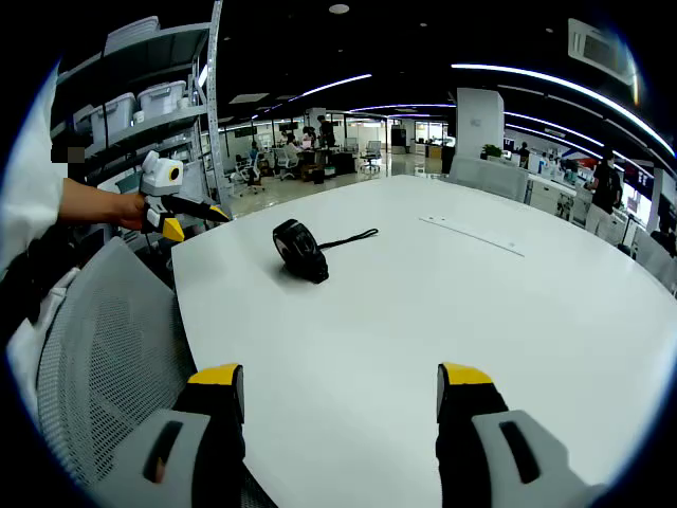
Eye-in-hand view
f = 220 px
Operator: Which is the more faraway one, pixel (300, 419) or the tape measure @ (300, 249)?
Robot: tape measure @ (300, 249)
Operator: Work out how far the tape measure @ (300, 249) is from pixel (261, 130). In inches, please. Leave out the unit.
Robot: 246.2
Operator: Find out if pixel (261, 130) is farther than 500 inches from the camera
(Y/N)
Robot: N
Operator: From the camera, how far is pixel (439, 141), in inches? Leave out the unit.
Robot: 190.1
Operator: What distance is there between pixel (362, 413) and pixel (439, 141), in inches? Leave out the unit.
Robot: 246.1
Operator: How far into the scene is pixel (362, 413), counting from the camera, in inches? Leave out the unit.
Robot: 6.7
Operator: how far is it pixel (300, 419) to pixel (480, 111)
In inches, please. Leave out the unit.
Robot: 220.1
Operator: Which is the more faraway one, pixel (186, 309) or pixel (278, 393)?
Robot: pixel (186, 309)
